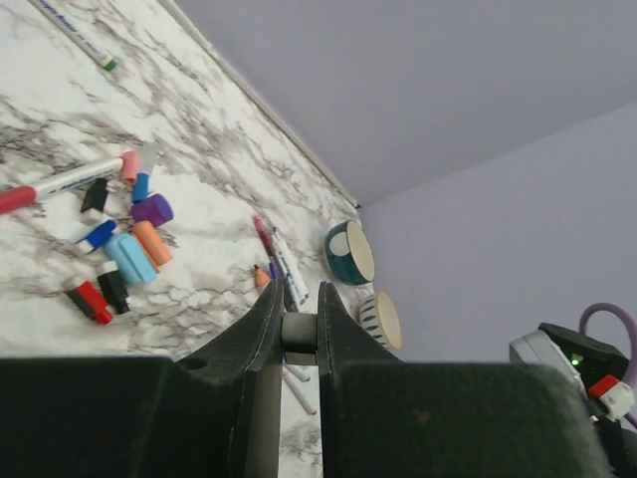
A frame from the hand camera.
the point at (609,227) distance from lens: 733 millimetres
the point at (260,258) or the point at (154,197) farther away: The point at (260,258)
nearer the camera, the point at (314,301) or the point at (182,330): The point at (182,330)
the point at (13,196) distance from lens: 248 millimetres
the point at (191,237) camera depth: 402 millimetres
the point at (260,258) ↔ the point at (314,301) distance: 134 millimetres
